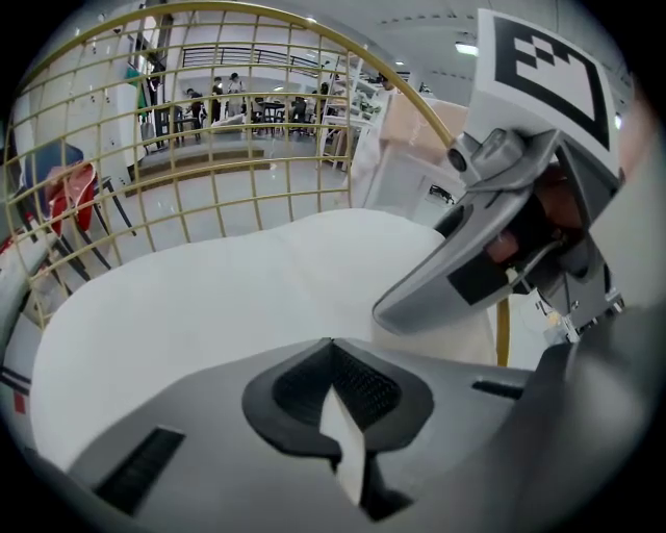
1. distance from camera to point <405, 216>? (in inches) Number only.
44.6
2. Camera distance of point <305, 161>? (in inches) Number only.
90.9
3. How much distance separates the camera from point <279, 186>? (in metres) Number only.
1.395
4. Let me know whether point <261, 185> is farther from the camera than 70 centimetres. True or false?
true
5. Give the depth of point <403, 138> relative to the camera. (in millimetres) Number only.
442
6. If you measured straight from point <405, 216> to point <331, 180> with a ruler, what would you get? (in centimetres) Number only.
120.9
